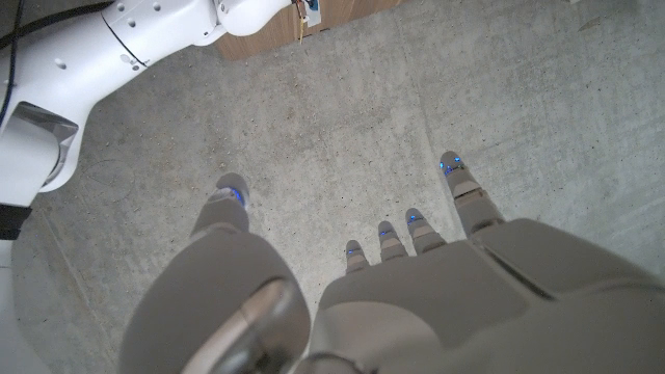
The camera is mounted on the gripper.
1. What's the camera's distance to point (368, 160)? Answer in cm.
77.8 centimeters
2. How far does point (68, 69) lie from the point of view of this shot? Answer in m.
0.273 meters
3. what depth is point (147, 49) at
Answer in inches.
11.7 inches
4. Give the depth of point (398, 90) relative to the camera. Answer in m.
0.774 meters
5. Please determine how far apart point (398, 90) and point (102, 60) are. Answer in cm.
72.4 centimeters
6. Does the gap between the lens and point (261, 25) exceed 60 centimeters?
No
